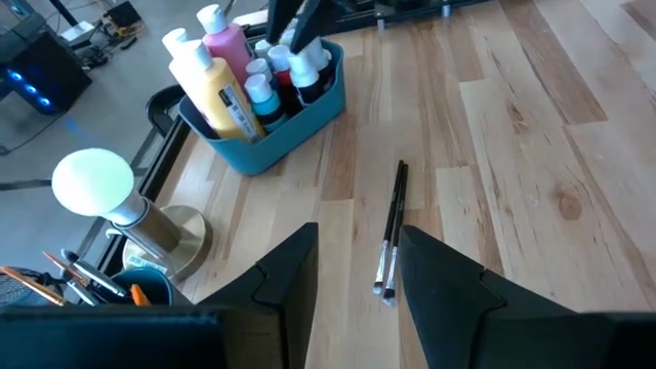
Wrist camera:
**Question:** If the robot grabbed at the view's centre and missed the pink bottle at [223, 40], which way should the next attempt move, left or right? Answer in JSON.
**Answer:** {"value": "left"}

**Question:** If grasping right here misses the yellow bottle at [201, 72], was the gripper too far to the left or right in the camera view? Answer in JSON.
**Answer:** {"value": "right"}

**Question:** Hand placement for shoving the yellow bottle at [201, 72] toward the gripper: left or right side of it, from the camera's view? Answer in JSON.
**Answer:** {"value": "left"}

